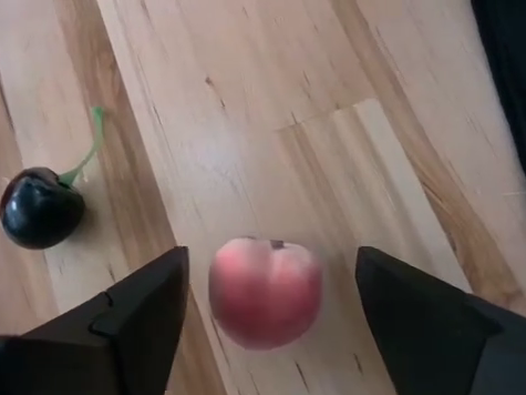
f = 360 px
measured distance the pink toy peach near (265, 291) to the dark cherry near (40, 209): 7.0 cm.
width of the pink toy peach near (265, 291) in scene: 3.1 cm.
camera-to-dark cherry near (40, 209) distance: 10.6 cm.
